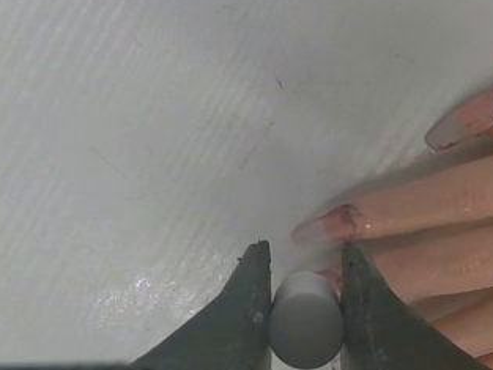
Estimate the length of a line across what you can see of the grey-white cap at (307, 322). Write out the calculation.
Real span ≈ 1.9 cm
Endpoints: (307, 271), (307, 369)
Apparent span = 369 - 271 = 98 px
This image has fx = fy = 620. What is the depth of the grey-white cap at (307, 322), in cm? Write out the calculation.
Distance = focal length · real span / apparent span = 620 · 1.9 / 98 = 12.0 cm
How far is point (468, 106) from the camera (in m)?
0.187
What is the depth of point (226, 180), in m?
0.196
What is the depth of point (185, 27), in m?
0.190
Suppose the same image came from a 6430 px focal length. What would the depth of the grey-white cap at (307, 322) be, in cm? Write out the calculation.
Distance = focal length · real span / apparent span = 6430 · 1.9 / 98 = 124.7 cm
